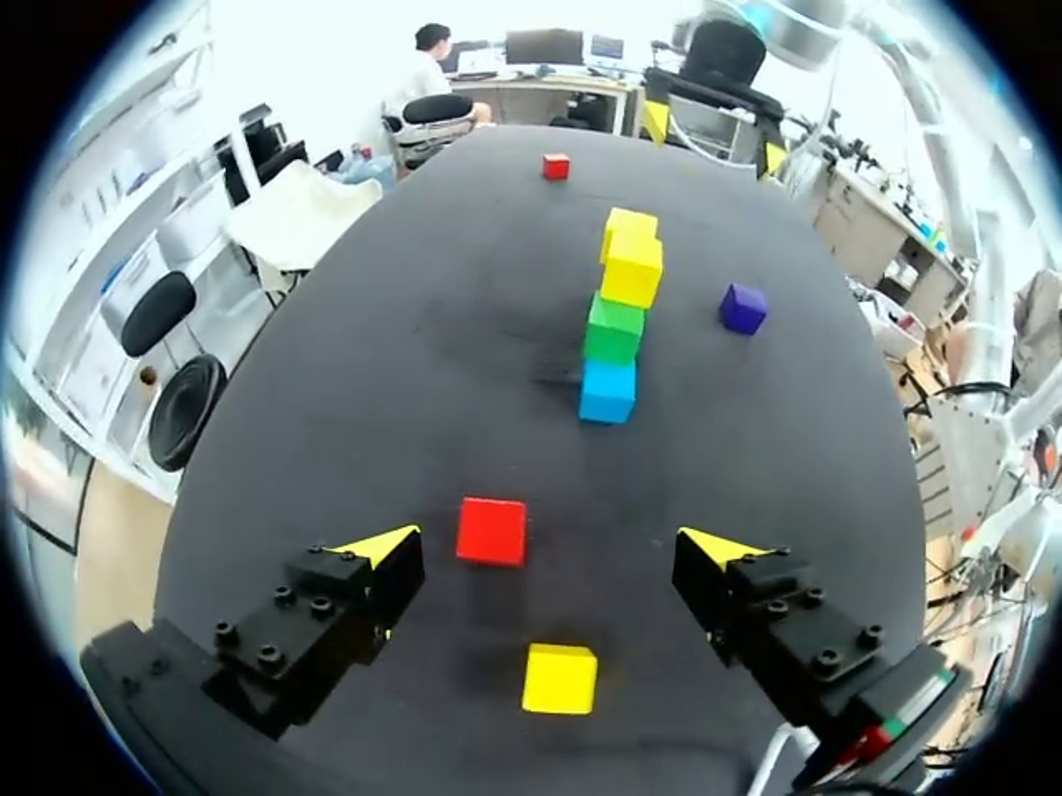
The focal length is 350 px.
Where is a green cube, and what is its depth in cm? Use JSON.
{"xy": [614, 324], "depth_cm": 18.4}
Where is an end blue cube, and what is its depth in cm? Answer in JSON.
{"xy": [609, 385], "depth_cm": 20.0}
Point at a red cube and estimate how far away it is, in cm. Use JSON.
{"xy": [492, 526], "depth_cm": 15.7}
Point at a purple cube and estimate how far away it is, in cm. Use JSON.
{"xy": [742, 310], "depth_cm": 25.2}
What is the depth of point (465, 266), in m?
0.302
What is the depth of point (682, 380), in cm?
24.2
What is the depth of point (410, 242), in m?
0.326
